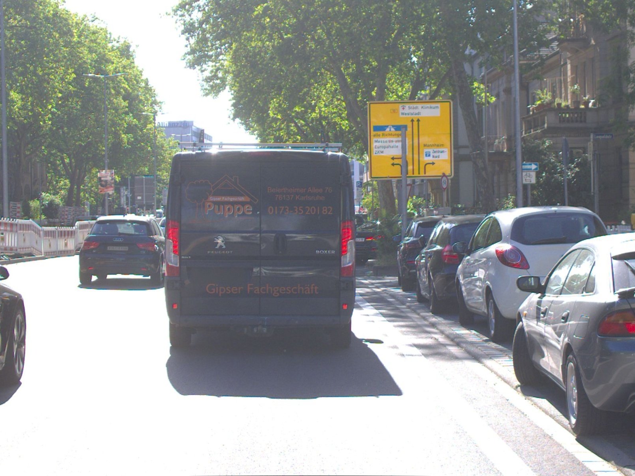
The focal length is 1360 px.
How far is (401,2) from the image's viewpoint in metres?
40.8

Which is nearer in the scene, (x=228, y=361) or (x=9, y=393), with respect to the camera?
(x=9, y=393)

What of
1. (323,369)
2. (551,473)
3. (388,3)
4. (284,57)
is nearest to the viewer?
(551,473)

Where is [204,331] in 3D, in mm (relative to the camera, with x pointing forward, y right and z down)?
(13791, -1145, 938)

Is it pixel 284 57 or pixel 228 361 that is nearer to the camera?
pixel 228 361

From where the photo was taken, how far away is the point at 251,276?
1398 cm

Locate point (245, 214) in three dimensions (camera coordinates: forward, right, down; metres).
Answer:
(13.89, -0.74, -0.24)

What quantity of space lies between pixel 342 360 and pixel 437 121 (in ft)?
134

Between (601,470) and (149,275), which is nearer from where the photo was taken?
(601,470)

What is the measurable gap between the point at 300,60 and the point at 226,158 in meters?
37.7

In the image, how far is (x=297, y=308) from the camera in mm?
13997

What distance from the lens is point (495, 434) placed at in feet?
31.3

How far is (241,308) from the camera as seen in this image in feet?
45.8

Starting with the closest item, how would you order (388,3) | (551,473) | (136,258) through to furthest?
(551,473) → (136,258) → (388,3)

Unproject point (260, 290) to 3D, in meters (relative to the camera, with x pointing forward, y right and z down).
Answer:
(13.90, -0.59, 0.53)

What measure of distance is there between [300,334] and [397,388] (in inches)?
90.6

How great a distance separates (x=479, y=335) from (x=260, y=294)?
376 cm

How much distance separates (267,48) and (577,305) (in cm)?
5250

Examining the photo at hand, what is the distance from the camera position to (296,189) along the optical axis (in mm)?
13938

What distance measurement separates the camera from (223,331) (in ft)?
45.6

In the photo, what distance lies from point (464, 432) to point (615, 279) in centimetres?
157

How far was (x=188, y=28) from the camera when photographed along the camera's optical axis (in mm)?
58132

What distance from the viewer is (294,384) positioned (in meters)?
12.1
